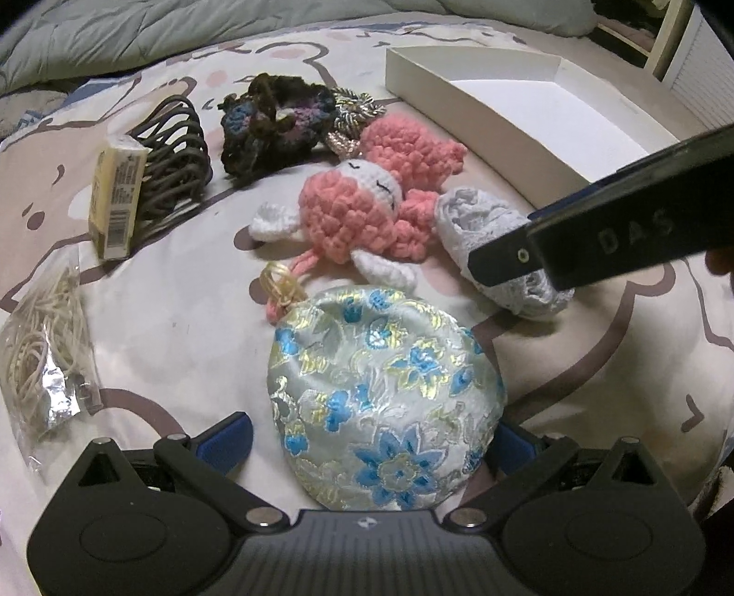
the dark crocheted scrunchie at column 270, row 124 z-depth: 20.6 centimeters
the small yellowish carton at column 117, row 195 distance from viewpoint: 16.3 centimeters
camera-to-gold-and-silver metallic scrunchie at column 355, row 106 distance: 22.2 centimeters
